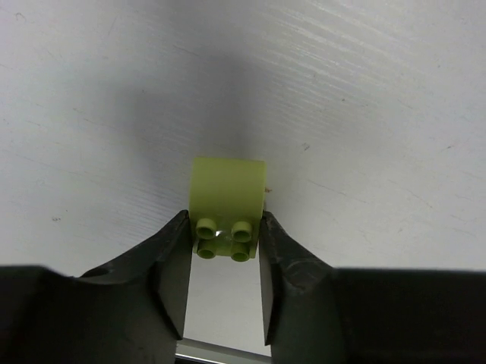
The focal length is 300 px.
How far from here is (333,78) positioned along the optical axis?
0.105 m

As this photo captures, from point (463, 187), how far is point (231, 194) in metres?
0.105

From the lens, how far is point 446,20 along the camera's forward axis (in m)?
0.090

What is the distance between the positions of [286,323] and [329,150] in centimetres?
7.9

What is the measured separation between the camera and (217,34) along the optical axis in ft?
0.321

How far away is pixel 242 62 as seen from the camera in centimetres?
10.4

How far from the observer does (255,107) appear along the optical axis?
0.115 meters

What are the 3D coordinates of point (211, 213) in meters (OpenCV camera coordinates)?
(-0.011, 0.012, 0.126)

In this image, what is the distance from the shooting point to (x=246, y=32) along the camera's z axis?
97mm

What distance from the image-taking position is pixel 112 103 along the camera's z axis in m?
0.118

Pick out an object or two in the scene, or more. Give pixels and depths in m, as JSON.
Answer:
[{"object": "pale lime lego", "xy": [226, 198], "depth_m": 0.124}]

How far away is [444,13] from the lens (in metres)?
0.089

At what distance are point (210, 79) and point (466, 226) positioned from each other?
14.6 cm

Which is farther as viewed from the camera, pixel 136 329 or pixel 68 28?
pixel 68 28

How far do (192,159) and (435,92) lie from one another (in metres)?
0.098

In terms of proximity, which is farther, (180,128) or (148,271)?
(180,128)

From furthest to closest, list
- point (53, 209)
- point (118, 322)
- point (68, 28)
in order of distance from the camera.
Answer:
point (53, 209), point (68, 28), point (118, 322)

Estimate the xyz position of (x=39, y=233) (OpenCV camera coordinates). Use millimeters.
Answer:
(-122, 30, 182)
